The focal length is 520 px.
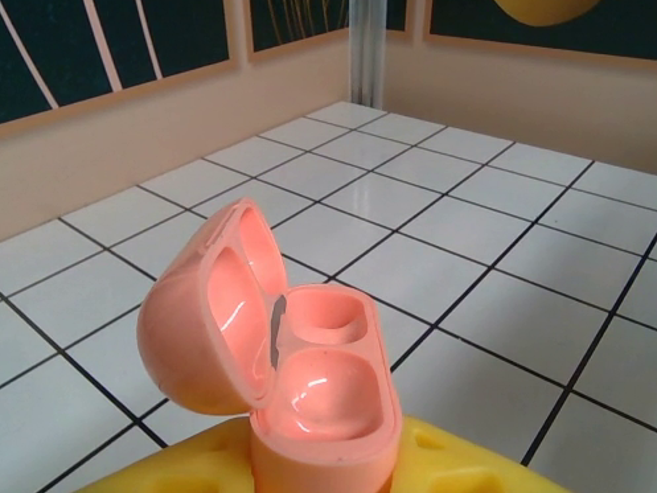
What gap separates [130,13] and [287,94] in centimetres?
27.4

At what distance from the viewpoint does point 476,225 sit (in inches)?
20.89

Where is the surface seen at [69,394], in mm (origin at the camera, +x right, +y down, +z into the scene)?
(-177, 101, 345)

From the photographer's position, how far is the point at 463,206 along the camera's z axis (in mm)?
563

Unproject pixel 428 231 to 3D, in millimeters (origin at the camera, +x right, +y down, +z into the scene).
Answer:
(98, -14, 519)

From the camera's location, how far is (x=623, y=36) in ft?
2.112

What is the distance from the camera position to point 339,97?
2.850 ft

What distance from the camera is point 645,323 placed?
1.330 ft

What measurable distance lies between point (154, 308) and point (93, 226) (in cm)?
52.1

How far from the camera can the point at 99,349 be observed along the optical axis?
38.2 cm

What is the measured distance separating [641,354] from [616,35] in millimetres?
448

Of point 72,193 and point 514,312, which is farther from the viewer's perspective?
point 72,193

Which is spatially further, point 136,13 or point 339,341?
point 136,13

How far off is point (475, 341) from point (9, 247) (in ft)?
1.453

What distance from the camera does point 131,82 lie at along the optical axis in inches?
22.41

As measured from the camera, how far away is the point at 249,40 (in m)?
0.682

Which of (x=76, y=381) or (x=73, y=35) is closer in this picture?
(x=76, y=381)

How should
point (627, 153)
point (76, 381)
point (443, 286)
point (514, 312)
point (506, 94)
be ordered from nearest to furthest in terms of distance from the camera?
point (76, 381) → point (514, 312) → point (443, 286) → point (627, 153) → point (506, 94)

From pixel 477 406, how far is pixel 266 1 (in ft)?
1.884

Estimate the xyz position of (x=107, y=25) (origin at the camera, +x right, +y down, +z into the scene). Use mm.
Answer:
(-227, -227, 528)

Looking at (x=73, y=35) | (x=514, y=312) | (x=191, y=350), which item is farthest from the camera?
(x=73, y=35)

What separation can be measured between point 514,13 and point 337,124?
27.6 centimetres

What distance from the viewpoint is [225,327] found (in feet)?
0.248
